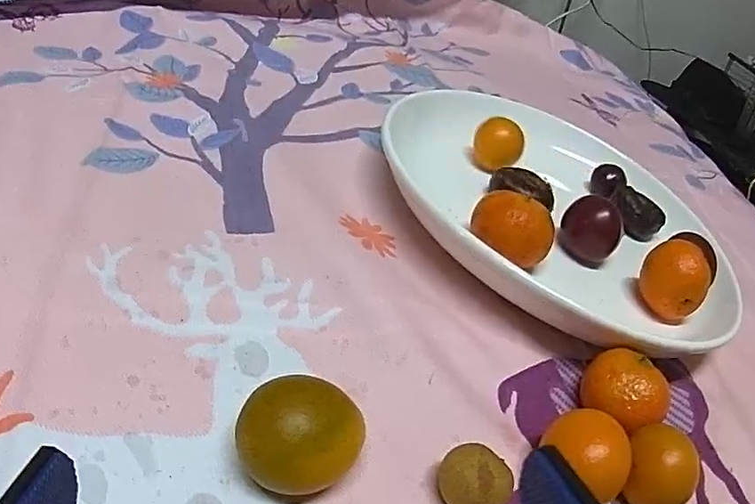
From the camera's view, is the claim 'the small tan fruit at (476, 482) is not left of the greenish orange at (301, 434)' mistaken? no
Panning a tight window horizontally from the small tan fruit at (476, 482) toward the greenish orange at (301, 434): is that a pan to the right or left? left
